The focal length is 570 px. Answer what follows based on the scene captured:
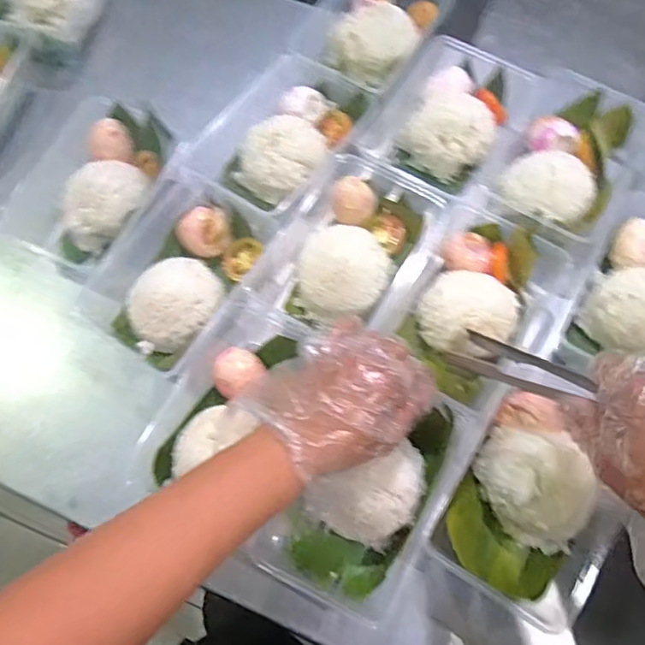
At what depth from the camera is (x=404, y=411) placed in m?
0.400

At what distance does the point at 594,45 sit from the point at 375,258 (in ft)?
1.538

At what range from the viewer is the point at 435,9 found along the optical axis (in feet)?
2.020

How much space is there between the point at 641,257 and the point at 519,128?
0.184m

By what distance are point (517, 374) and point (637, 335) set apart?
10.0 centimetres

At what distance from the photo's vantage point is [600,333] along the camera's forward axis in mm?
494

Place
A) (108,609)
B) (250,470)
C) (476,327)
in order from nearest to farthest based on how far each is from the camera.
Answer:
(108,609)
(250,470)
(476,327)

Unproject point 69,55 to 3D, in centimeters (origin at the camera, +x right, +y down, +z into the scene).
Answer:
(-28.6, -30.2, 64.4)

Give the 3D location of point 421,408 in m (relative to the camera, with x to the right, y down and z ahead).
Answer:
(0.073, 0.063, 0.419)

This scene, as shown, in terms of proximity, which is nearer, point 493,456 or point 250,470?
point 250,470

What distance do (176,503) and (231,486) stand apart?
32mm

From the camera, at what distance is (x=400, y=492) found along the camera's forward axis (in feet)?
1.397

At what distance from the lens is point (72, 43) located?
2.112 feet

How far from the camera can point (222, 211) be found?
1.725ft

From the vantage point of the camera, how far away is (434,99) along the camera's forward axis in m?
0.572

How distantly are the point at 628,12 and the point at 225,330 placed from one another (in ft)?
2.195

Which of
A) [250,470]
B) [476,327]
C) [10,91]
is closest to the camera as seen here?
[250,470]

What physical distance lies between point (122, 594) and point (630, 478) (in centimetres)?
26.9

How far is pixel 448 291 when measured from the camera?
0.488 meters

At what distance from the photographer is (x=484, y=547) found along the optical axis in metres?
0.446

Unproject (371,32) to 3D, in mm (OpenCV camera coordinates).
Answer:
(51, -302, 592)

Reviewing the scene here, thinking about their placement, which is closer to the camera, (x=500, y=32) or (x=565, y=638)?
(x=565, y=638)
